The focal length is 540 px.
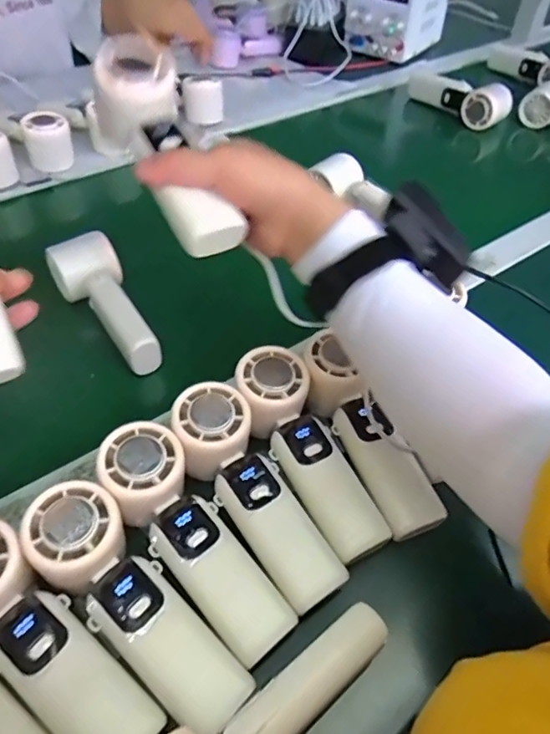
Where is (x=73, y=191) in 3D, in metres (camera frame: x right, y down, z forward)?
(-0.262, -0.228, 0.708)

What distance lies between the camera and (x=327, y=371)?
0.414 metres

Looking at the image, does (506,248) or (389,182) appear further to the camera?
(389,182)

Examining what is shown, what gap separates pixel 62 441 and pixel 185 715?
0.857 ft

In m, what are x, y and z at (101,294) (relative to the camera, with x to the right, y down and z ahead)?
(-0.153, -0.064, 0.480)

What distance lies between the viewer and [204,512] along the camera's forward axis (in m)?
0.352

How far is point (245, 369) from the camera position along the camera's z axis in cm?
41.0

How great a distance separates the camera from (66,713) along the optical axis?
0.285 m

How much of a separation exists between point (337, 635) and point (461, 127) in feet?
2.631

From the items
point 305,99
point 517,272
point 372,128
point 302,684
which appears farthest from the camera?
point 372,128

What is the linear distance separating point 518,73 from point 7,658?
1136 mm

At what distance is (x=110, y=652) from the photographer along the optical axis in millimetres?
307

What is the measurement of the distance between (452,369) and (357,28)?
915mm

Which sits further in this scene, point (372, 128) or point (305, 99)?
point (372, 128)

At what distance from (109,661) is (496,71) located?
113.2 centimetres

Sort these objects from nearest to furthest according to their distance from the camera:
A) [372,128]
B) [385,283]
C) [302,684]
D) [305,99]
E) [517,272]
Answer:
[302,684] < [385,283] < [517,272] < [305,99] < [372,128]

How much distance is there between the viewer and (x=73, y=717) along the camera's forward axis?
285 millimetres

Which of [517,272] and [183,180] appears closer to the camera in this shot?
[183,180]

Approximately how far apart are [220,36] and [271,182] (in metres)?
0.752

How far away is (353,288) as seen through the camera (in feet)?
1.142

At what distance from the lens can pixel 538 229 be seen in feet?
2.105

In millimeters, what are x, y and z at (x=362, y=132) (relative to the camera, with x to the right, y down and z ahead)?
(173, -465, 1079)

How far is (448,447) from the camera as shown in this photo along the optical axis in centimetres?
33.8
